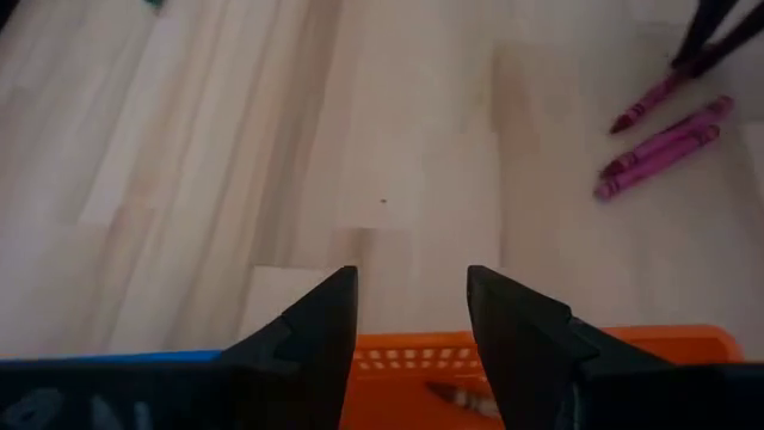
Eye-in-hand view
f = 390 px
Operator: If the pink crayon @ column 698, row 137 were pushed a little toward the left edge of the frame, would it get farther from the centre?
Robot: No
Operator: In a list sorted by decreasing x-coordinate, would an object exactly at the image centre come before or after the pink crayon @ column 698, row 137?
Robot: After
